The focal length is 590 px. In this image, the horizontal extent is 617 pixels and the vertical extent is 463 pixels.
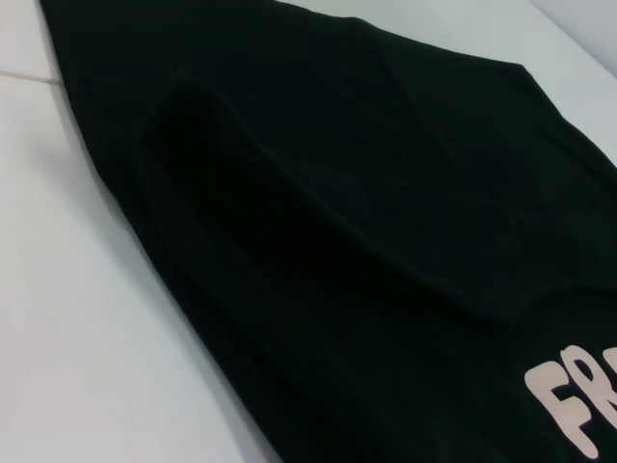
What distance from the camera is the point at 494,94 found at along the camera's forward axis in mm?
535

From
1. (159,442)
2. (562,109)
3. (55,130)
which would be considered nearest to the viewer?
(159,442)

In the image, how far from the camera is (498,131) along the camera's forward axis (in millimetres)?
480

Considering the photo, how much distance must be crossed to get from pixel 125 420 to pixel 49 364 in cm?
3.0

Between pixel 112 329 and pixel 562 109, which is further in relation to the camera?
pixel 562 109

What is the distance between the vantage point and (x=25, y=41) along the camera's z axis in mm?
300

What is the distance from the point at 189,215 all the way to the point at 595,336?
0.785 ft

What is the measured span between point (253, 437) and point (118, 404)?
4.6cm

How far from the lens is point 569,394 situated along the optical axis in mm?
285

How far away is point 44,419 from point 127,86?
0.599 ft

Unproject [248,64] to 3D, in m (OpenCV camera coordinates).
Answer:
(-0.035, -0.110, 0.379)

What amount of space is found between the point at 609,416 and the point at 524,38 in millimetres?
645

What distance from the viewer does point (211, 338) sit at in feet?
0.71

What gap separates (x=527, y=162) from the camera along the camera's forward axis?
1.515 ft

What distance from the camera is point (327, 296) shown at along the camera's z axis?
0.26 meters

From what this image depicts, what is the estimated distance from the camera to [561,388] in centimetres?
28.6

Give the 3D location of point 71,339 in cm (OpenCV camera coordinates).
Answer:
(-7.6, 3.5, 19.6)

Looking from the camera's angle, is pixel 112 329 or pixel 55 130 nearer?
pixel 112 329

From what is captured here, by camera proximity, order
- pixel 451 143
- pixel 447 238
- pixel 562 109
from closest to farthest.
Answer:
pixel 447 238
pixel 451 143
pixel 562 109

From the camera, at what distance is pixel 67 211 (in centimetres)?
23.4

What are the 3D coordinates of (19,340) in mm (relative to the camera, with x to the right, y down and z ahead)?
(-89, 34, 188)

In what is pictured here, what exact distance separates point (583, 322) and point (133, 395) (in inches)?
10.25

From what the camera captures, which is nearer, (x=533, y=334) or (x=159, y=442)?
(x=159, y=442)
